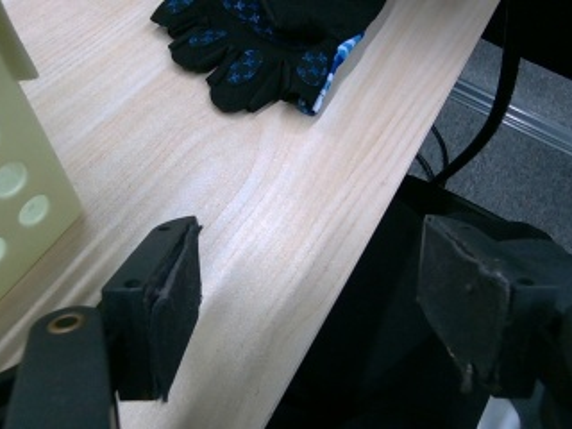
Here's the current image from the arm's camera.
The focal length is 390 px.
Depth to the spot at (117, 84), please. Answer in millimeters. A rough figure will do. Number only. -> 158
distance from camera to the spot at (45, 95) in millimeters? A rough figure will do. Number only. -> 150
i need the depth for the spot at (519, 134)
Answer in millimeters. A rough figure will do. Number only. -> 1024
